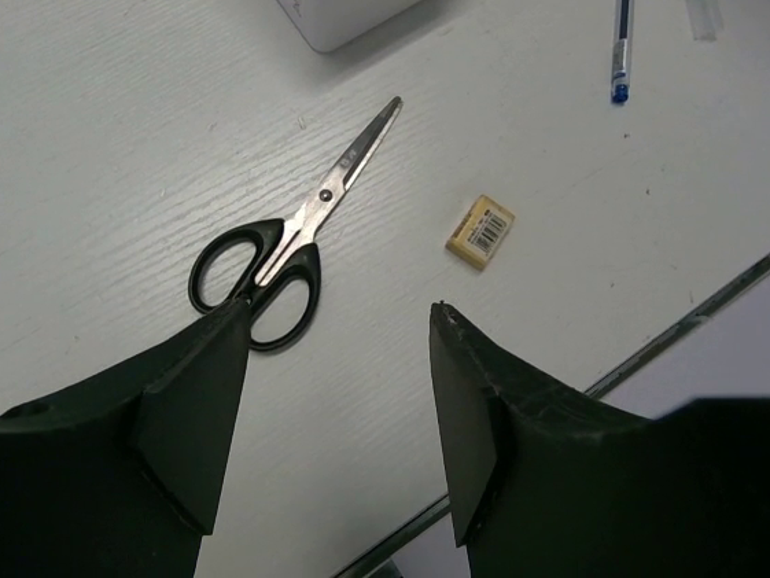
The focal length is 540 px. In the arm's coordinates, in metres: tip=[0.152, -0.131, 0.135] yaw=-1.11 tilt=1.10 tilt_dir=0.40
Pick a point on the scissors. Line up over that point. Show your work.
Scissors: pixel (287, 246)
Spot straight below the gripper: (317, 339)
Offset right in the picture ≈ -0.016 m
Offset up in the picture ≈ 0.047 m
Picture right, in the arm's axes = (cos(yaw), sin(yaw)) = (cos(-1.11), sin(-1.11)) = (0.445, -0.896)
Picture up, in the arm's axes = (-sin(yaw), cos(yaw)) = (0.896, 0.445)
Move = offset right · picture right + offset up · picture up = -0.016 · (0.445, -0.896) + 0.047 · (0.896, 0.445) = (0.035, 0.035) m
Goal = tip + move = (0.152, -0.131) + (0.035, 0.035) = (0.187, -0.096) m
Length of the move = √(0.035² + 0.035²) = 0.049 m
Already lined up (within 0.02 m)? 0.049 ≥ 0.02, so no
